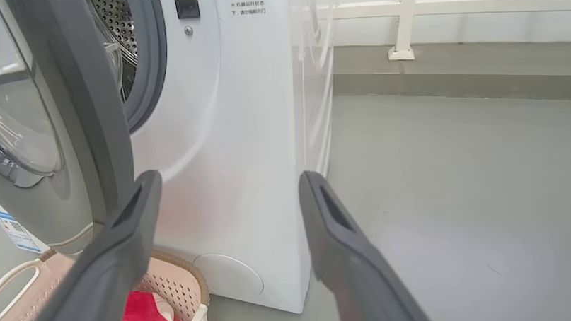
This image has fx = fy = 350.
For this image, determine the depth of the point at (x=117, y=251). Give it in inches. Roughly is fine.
The depth is 3 in.
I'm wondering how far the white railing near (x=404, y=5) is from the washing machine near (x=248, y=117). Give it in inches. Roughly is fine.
Roughly 41 in in a straight line.
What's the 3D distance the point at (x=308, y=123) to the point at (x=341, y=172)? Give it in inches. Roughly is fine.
About 18 in apart.
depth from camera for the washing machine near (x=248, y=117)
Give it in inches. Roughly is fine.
14 in.
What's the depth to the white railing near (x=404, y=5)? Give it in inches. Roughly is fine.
About 47 in from the camera.
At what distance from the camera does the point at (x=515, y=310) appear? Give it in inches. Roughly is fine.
24 in.
